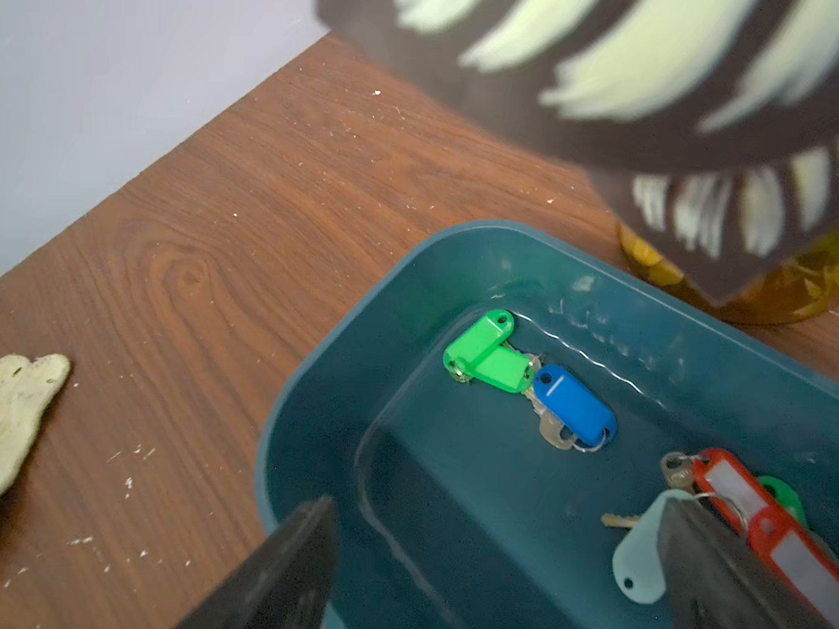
Suppose the blue tag near <562, 392> were carried across to the other side of the gripper. Would the gripper then be to the right of it, as the camera sees it?
[a] no
[b] yes
b
If this camera image were flipped horizontally once, which side of the red tag near <777, 537> would the blue tag near <562, 392> be on: right or left?
[a] left
[b] right
b
